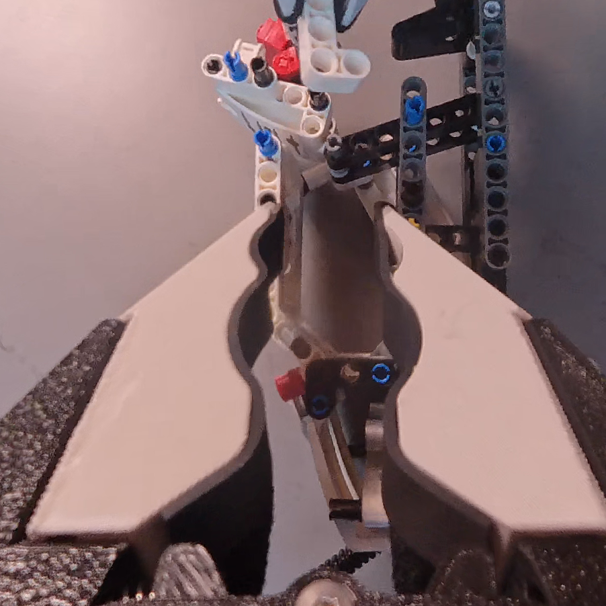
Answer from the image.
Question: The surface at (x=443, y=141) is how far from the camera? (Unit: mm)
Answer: Around 156 millimetres.

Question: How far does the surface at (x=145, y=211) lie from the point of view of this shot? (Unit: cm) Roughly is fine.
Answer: About 21 centimetres.

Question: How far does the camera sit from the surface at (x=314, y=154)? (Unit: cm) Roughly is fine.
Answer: Approximately 16 centimetres.

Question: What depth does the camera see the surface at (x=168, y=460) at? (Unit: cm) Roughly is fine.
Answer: It's about 7 centimetres away.

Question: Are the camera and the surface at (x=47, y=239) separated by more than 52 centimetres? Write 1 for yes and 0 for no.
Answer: 0

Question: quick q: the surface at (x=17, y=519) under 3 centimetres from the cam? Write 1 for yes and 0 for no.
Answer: 0

